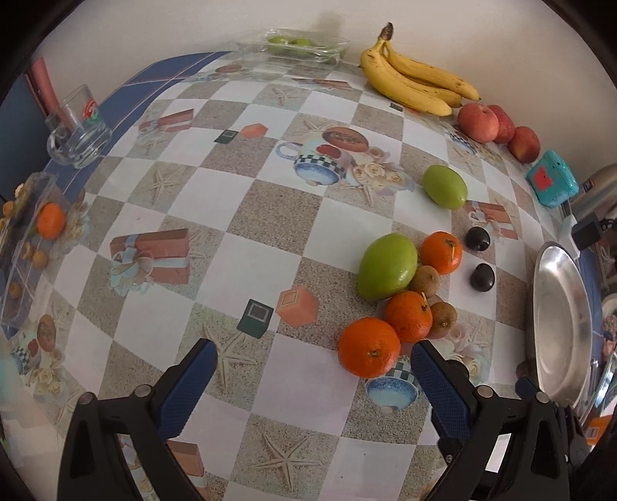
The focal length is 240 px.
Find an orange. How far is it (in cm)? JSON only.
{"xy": [369, 345], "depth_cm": 13.2}
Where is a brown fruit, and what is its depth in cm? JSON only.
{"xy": [444, 313], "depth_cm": 15.4}
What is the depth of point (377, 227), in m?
0.198
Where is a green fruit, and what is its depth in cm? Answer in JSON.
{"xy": [388, 265], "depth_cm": 15.2}
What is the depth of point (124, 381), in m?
0.131
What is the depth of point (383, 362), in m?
0.131
